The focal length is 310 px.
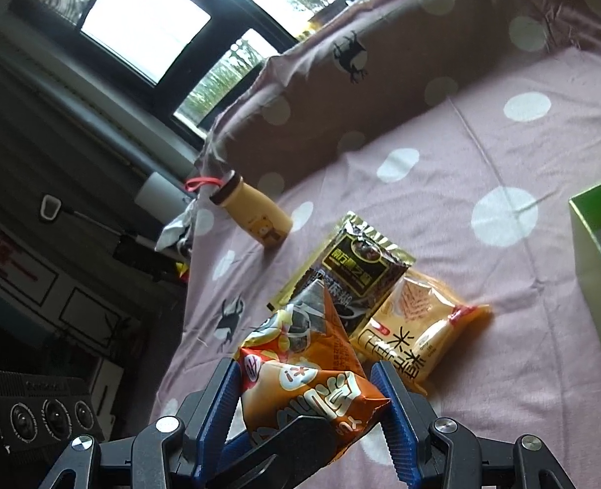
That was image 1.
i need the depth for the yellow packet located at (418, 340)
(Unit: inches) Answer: Estimated at 7.5 inches.
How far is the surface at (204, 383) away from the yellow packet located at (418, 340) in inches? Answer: Straight line: 13.2 inches.
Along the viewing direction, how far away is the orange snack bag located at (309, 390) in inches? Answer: Close to 3.7 inches.
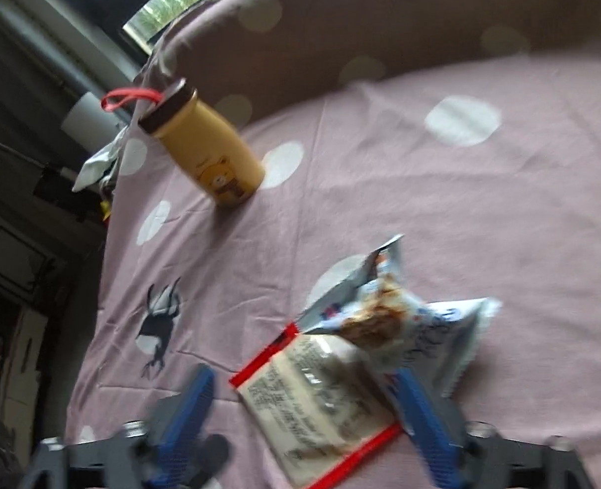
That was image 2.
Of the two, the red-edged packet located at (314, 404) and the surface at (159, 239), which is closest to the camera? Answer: Going with the red-edged packet located at (314, 404).
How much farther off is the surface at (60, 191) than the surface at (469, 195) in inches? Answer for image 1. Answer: Roughly 39.9 inches farther from the camera.
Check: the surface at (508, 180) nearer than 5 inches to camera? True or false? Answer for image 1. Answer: false
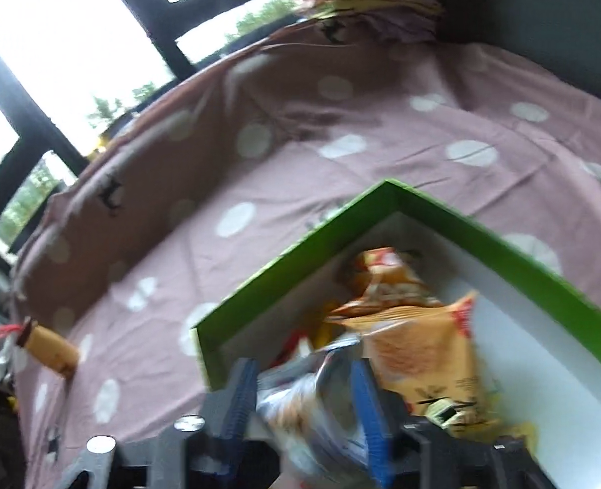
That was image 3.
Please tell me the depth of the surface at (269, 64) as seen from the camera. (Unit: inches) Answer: Roughly 21.7 inches.
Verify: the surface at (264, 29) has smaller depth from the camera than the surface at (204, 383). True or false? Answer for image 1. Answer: false
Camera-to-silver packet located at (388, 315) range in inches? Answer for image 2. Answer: I'd say 5.0 inches.
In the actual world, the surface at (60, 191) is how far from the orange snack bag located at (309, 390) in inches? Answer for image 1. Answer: Just about 71.5 inches.
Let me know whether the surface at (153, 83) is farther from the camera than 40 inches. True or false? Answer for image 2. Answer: false
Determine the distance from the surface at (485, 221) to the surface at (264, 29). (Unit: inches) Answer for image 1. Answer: Roughly 46.3 inches.
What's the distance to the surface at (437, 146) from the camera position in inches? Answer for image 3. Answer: Around 14.9 inches.
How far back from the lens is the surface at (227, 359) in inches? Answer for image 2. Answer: Around 8.4 inches.
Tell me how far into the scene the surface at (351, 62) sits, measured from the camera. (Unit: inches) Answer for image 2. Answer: 14.5 inches or so.
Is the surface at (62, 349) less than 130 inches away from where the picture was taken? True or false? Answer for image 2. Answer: true
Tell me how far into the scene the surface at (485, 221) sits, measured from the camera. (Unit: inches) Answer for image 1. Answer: It's roughly 9.6 inches from the lens.
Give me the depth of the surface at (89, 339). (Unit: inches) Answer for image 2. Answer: It's about 48.3 inches away.
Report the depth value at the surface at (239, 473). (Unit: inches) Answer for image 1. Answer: Close to 2.8 inches.
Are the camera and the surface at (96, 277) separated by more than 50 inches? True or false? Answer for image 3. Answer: false
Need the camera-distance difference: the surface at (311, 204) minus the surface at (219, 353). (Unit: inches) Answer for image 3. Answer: It's 6.1 inches deeper.
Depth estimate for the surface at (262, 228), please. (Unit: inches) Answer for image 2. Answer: I'd say 10.8 inches.
